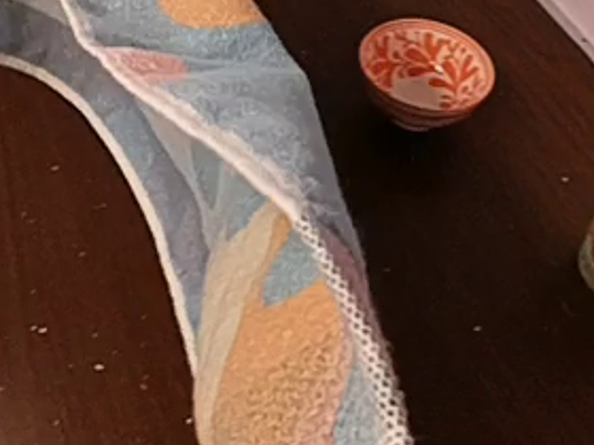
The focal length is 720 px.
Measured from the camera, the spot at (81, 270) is 20.2 inches away.
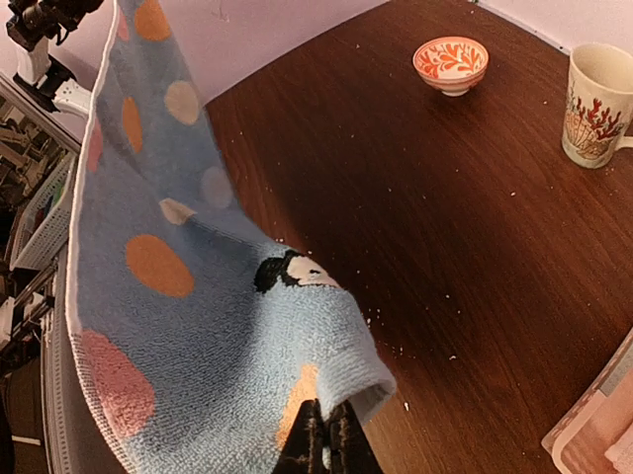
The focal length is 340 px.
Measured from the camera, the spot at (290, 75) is 25.4 inches away.
